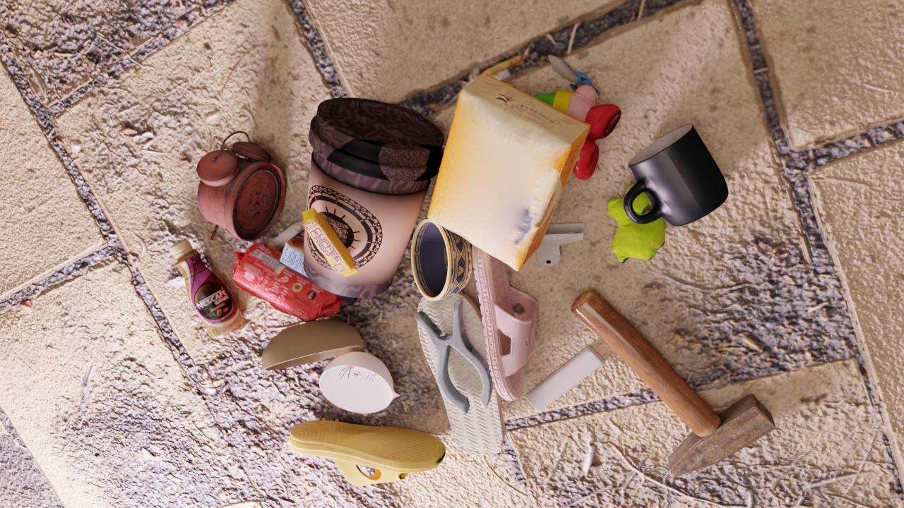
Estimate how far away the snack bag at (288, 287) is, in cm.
98.2
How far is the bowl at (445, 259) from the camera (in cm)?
89.5
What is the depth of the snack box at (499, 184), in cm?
78.5
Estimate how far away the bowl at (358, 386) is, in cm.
100.9
